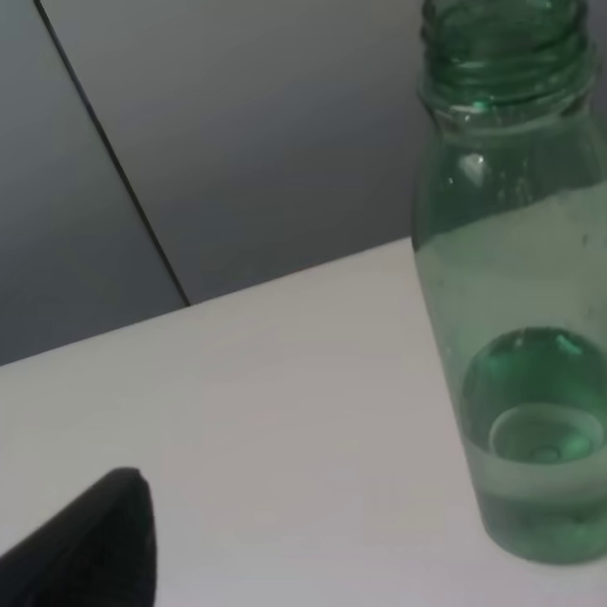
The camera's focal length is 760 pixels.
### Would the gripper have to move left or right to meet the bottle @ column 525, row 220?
right

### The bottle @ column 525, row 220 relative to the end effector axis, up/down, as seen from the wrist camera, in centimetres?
up by 2.1

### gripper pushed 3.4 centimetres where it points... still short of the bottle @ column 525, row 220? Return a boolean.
True

